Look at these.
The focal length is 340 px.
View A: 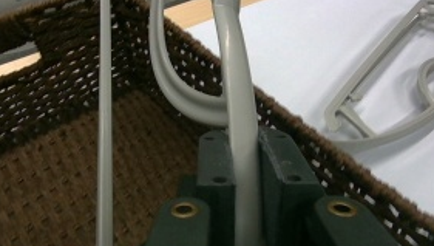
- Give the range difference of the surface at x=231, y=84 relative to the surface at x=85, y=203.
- Approx. -162mm
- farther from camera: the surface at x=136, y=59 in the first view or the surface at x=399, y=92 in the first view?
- The surface at x=399, y=92 in the first view
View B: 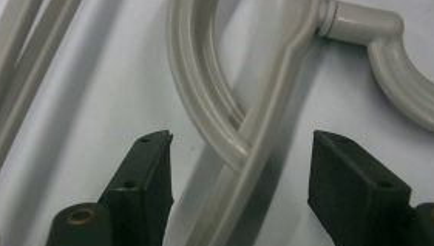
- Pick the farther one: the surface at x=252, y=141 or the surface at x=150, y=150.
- The surface at x=252, y=141
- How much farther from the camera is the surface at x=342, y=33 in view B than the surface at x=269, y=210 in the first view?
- 48mm
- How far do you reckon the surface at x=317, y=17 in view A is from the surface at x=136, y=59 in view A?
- Approx. 318mm
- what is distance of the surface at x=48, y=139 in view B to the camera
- Approx. 140mm
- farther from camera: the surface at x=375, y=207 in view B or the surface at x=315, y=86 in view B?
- The surface at x=315, y=86 in view B
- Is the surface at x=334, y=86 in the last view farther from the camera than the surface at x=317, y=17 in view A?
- No
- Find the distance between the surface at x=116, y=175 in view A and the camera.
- Approx. 304mm
